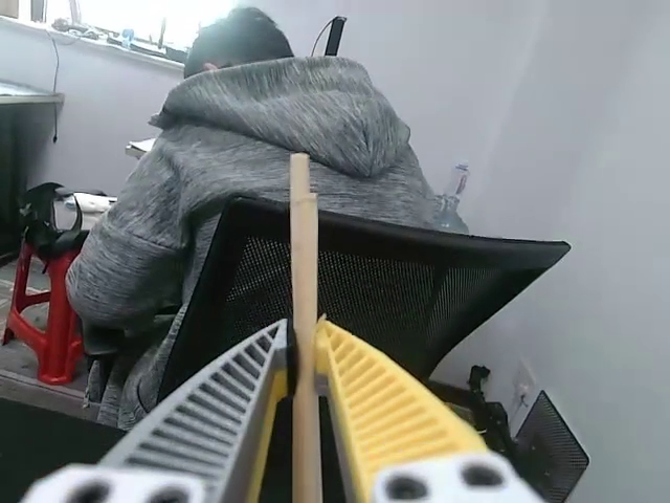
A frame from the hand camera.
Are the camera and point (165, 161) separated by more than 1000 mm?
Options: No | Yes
No
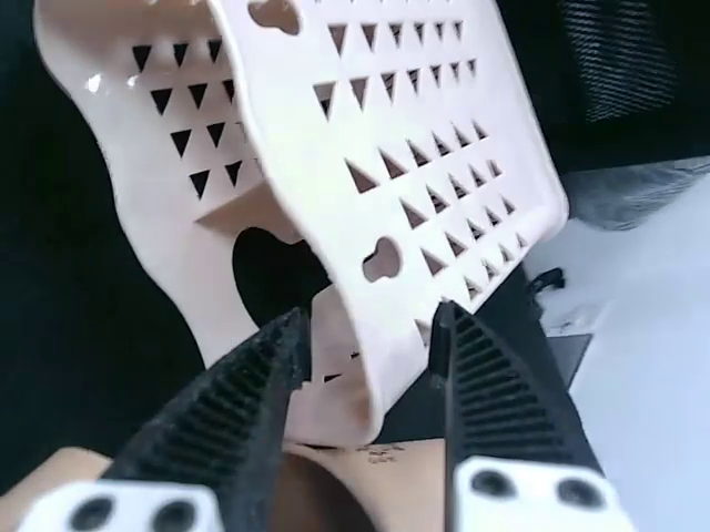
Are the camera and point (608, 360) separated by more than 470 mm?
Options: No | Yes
Yes
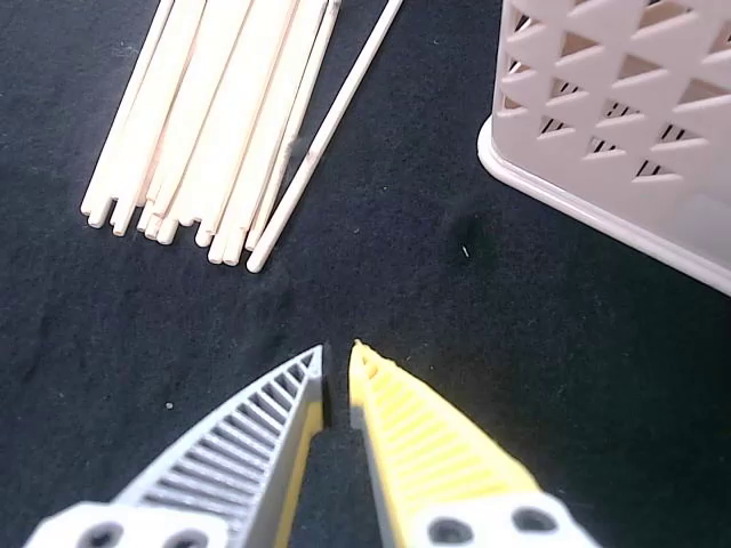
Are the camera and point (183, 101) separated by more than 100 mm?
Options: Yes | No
Yes
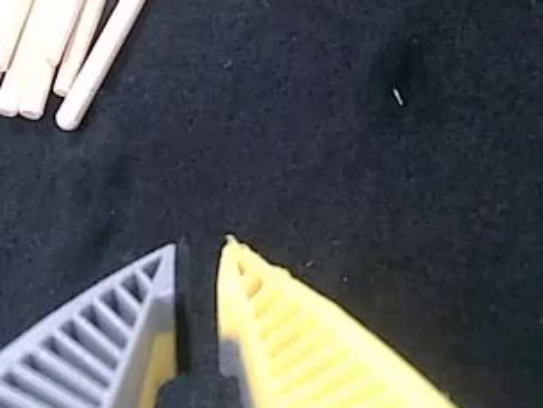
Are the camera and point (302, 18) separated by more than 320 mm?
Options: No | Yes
No
